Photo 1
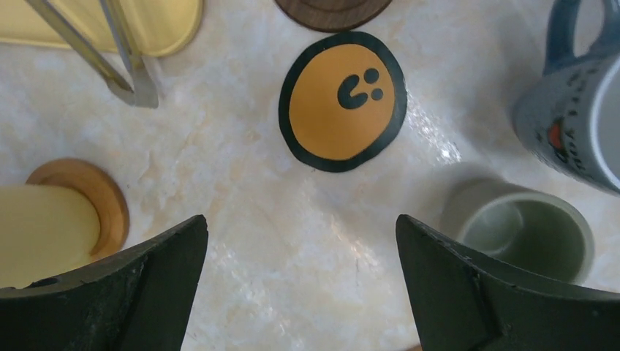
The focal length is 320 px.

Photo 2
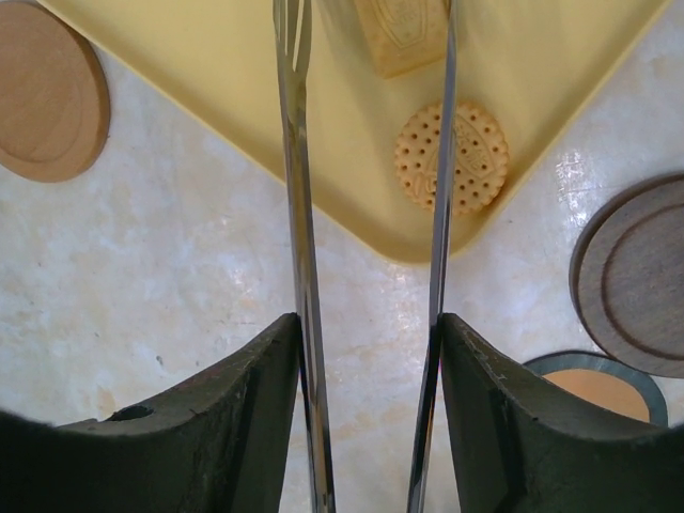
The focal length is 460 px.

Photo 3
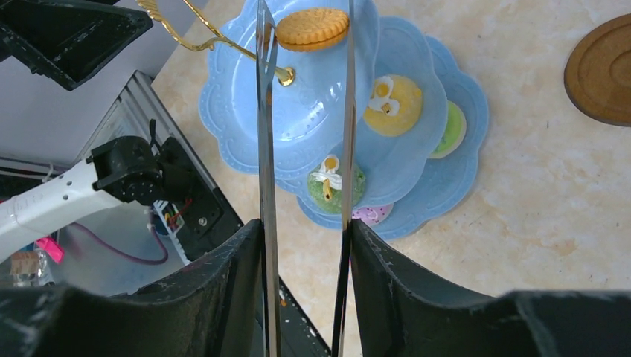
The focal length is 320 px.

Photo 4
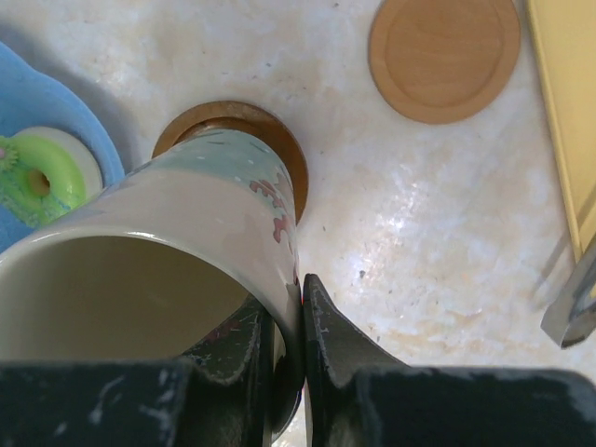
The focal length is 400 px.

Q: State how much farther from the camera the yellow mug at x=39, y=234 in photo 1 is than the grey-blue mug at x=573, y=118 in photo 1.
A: 6.8 centimetres behind.
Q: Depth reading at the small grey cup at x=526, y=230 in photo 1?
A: About 19.3 centimetres from the camera.
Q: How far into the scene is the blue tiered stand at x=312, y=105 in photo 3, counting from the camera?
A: It's 22.4 centimetres away.
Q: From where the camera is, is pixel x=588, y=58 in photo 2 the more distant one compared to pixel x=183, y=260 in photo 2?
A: No
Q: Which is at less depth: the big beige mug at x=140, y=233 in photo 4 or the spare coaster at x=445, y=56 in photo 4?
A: The big beige mug is closer to the camera.
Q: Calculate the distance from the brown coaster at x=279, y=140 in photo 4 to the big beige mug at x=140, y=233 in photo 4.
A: Just about 18.3 centimetres.
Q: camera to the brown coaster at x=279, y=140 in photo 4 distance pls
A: It's roughly 26.5 centimetres from the lens.
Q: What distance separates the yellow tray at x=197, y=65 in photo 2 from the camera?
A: It's about 22.6 centimetres away.
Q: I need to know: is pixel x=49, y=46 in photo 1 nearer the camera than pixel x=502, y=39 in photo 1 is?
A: No
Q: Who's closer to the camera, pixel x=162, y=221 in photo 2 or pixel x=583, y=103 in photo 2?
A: It's pixel x=583, y=103 in photo 2.
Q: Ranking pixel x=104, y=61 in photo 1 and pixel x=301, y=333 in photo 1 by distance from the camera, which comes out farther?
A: Pixel x=301, y=333 in photo 1 is deeper.
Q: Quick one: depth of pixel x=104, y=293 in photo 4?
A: It's about 15.2 centimetres away.
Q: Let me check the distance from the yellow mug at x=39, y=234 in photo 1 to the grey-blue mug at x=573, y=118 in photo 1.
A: The distance is about 28.1 centimetres.
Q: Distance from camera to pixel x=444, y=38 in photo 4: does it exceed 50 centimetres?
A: No
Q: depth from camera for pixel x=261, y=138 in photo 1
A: Estimated at 22.2 centimetres.
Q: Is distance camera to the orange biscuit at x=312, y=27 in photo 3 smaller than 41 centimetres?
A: Yes
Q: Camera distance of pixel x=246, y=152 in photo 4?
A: Approximately 19.0 centimetres.
